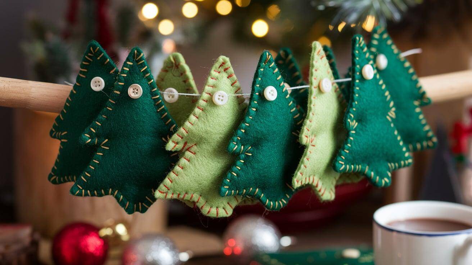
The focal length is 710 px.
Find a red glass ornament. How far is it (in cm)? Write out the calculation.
Position in the image: (79, 245)
Edge pixels: (52, 244), (107, 247)
Apparent size = √((107 − 52)² + (247 − 244)²) = 55 px
Actual size ≈ 5.5 cm
Depth = focal length × actual size / apparent size = 710 × 5.5 / 55 = 71.0 cm
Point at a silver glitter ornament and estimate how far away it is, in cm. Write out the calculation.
Position in the image: (250, 237)
Edge pixels: (223, 241), (280, 233)
Apparent size = √((280 − 223)² + (241 − 233)²) = 58 px
Actual size ≈ 6.1 cm
Depth = focal length × actual size / apparent size = 710 × 6.1 / 58 = 74.7 cm
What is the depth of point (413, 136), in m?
0.53
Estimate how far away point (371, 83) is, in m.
0.48
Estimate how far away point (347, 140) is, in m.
0.47
